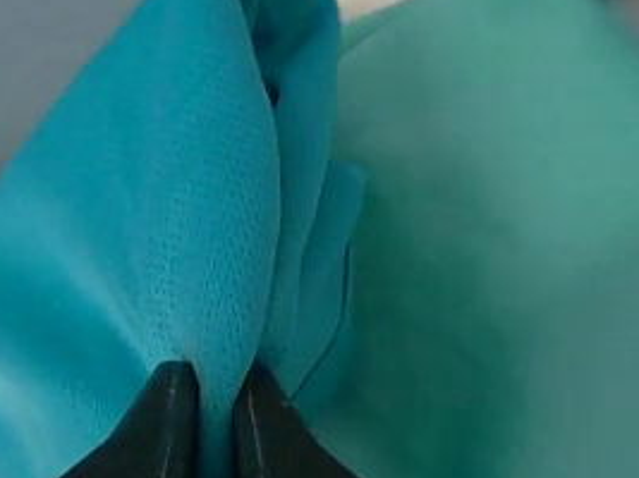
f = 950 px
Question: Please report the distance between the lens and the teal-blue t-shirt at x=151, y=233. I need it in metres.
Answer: Its depth is about 0.147 metres.

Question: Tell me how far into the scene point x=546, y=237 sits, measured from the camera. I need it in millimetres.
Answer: Approximately 267 millimetres.

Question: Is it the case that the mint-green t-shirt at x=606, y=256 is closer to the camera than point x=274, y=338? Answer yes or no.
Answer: no

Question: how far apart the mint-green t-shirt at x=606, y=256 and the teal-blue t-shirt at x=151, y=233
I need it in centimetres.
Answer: About 15.5 centimetres.

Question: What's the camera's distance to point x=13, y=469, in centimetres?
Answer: The camera is 20.9 centimetres from point x=13, y=469.

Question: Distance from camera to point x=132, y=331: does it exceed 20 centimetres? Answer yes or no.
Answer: no

